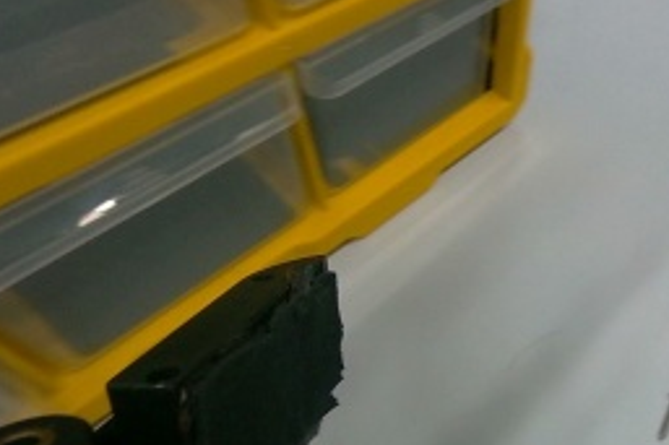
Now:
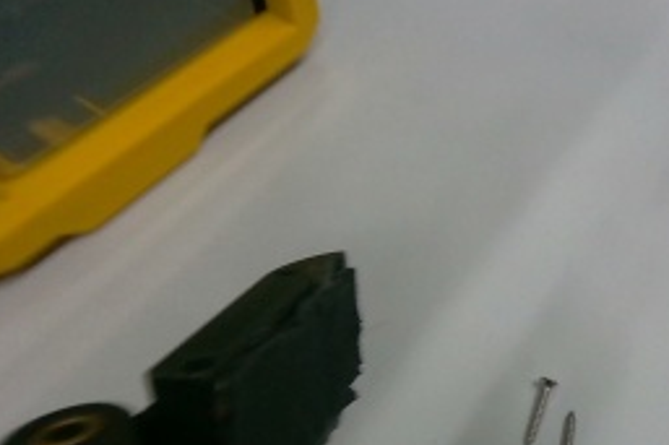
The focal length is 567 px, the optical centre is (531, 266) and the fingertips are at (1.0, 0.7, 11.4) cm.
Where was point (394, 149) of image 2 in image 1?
[570, 201]
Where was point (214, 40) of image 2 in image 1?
[455, 109]
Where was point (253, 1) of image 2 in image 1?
[485, 83]
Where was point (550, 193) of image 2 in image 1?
out of view
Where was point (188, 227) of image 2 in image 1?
[424, 242]
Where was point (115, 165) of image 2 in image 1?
[386, 193]
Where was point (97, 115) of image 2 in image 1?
[379, 159]
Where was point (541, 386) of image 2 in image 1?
out of view
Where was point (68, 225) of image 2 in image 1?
[354, 231]
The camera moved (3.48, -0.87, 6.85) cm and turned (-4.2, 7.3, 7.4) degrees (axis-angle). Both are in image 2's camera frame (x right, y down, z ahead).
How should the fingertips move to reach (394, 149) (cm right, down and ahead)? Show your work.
Match in image 1: (570, 201)
Lens distortion: small
Corrected for the turn = (570, 201) rotated by (4.2, -7.3, -7.4) degrees = (486, 159)
Shift in x = 486 - 394 = 92 px
Pixels from centre = 486 - 531 = -45 px
Depth = (focal length * move right - pixels from centre * move ahead) / shift = (567 * 3.48 - (-45) * 6.85) / 92 = (1973.16 - (-308.25)) / 92 = 2281.41 / 92 = 24.8 cm
Right of the camera = (x - centre x) * depth / focal length = (394 - 531) * 24.8 / 567 = -6.0 cm
Down from the camera = (y - centre y) * depth / focal length = (149 - 266) * 24.8 / 567 = -5.1 cm
From the fingertips = (right, down, depth) - fingertips = (-6.0, -5.1, 24.8) - (1.0, 0.7, 11.4) = (-7.0, -5.8, 13.4) cm
Between the fingers? no
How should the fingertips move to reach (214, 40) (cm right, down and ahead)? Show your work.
Match in image 1: (455, 109)
Lens distortion: small
Corrected for the turn = (455, 109) rotated by (4.2, -7.3, -7.4) degrees = (354, 75)
Shift in x = 354 - 214 = 140 px
Pixels from centre = 354 - 531 = -177 px
Depth = (focal length * move right - pixels from centre * move ahead) / shift = (567 * 3.48 - (-177) * 6.85) / 140 = (1973.16 - (-1212.45)) / 140 = 3185.61 / 140 = 22.8 cm
Right of the camera = (x - centre x) * depth / focal length = (214 - 531) * 22.8 / 567 = -12.7 cm
Down from the camera = (y - centre y) * depth / focal length = (40 - 266) * 22.8 / 567 = -9.1 cm
From the fingertips = (right, down, depth) - fingertips = (-12.7, -9.1, 22.8) - (1.0, 0.7, 11.4) = (-13.7, -9.8, 11.4) cm
Between the fingers? no
